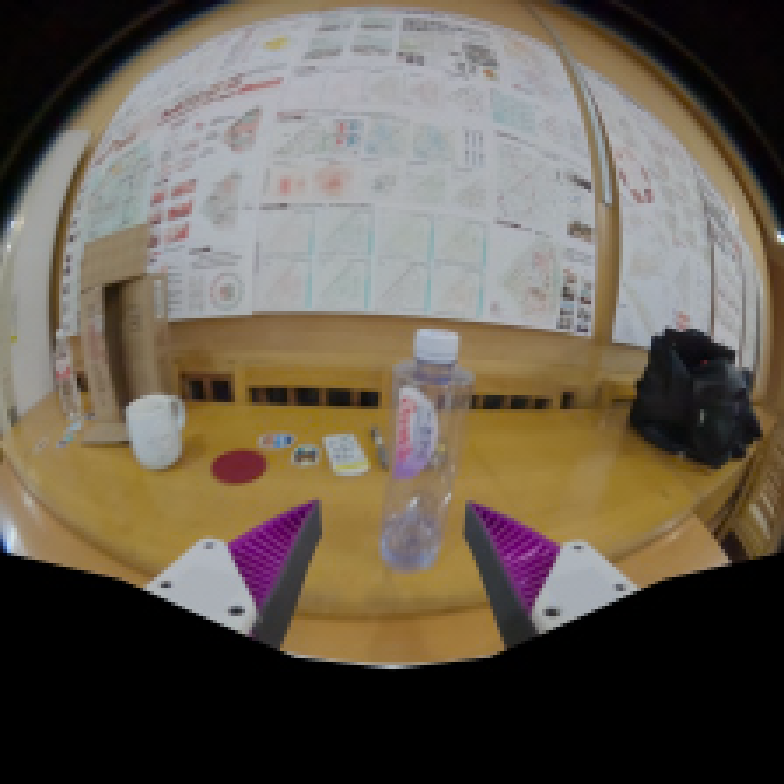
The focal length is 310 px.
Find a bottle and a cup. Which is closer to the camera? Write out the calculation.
Bottle: at (432, 397), depth ≈ 20.5 cm
Cup: at (155, 421), depth ≈ 33.4 cm
Depths: 20.5 < 33.4
Answer: bottle
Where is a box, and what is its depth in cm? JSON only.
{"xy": [134, 369], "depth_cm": 46.0}
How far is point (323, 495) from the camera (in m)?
0.380
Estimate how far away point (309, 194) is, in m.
0.524
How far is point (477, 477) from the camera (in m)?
0.437
